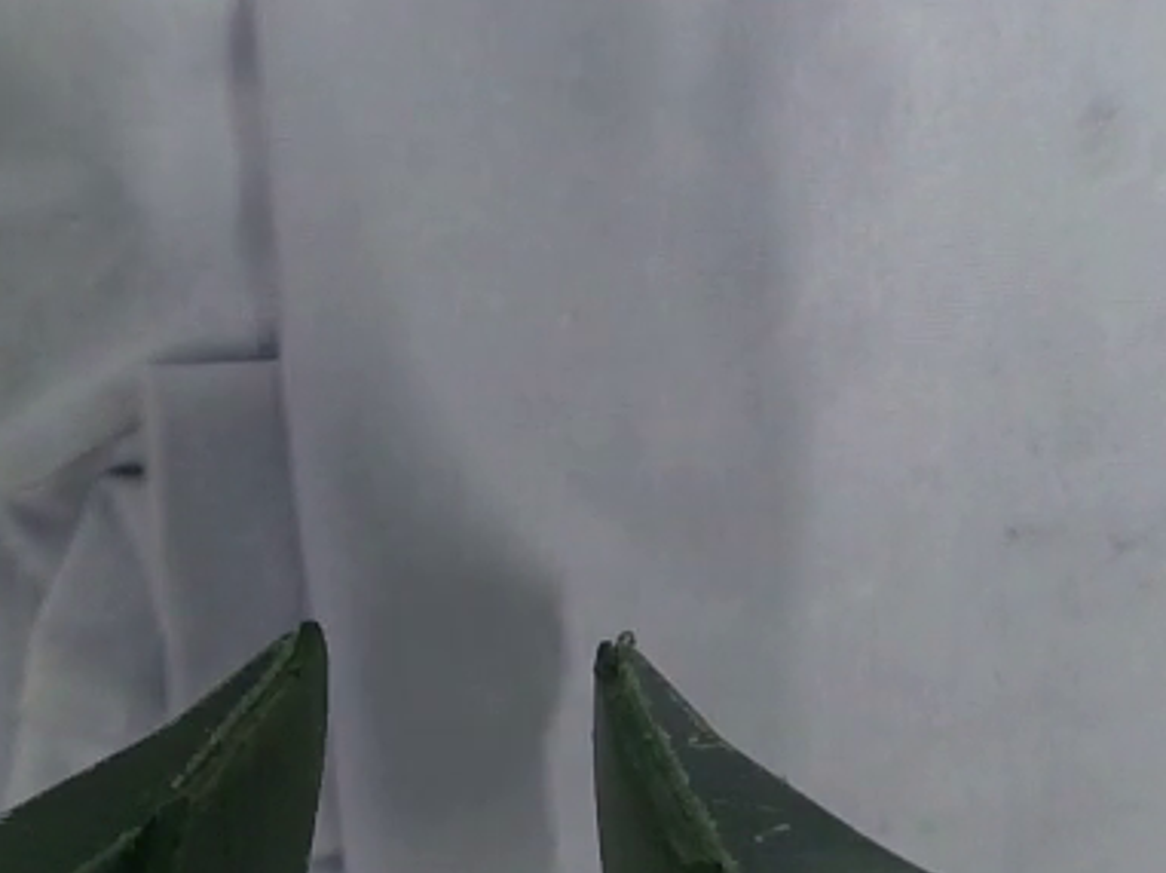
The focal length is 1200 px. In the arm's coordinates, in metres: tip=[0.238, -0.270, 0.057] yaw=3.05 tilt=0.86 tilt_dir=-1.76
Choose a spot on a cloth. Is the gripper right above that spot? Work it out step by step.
Cloth: at (840, 240)
Spot straight below the gripper: (449, 642)
Gap right in the image: about 0.056 m
Gap up in the image: about 0.058 m
Image right, in the arm's axes = (cos(yaw), sin(yaw)) = (cos(3.05), sin(3.05)) = (-0.996, 0.091)
Image up, in the arm's axes = (-sin(yaw), cos(yaw)) = (-0.091, -0.996)
Move = gap right * image right + gap up * image up = 0.056 * (-0.996, 0.091) + 0.058 * (-0.091, -0.996) = (-0.061, -0.053) m
New position = tip + move = (0.238, -0.270) + (-0.061, -0.053) = (0.177, -0.323) m
Length of the move = sqrt((-0.061)^2 + (-0.053)^2) = 0.081 m
Lined up (within 0.02 m)? 0.081 >= 0.02, so no
